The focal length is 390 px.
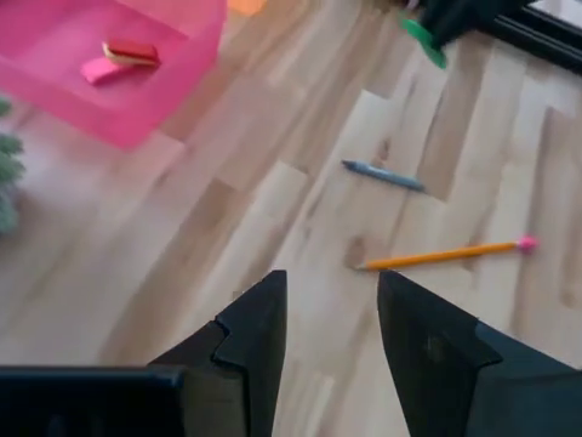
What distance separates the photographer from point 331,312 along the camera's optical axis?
33.6cm

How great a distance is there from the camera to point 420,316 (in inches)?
3.02

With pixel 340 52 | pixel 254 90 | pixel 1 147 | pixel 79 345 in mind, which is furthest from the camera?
pixel 340 52

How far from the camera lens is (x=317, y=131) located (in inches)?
16.55

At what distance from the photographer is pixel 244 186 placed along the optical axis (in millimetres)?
379

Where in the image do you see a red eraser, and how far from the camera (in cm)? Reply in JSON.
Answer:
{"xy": [132, 54], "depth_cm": 40.5}

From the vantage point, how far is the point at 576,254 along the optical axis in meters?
0.397

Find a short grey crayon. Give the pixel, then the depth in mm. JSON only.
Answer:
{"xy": [382, 176], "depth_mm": 403}

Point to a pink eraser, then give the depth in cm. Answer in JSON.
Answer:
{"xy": [97, 71], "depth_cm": 40.4}

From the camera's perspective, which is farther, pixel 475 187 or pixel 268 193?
pixel 475 187

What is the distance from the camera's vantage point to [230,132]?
0.404 m

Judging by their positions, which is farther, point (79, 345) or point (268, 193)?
point (268, 193)

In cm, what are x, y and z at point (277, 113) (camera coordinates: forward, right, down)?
(42.4, -1.5, -11.2)

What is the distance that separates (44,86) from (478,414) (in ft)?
1.303

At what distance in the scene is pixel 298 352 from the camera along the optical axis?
1.043ft

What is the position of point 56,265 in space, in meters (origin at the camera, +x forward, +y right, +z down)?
(0.323, -0.190, 0.038)

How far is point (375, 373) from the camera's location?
0.319 metres

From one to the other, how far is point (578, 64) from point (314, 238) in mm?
466

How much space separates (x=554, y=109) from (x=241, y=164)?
1.352 feet

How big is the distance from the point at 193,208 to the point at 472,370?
0.326m
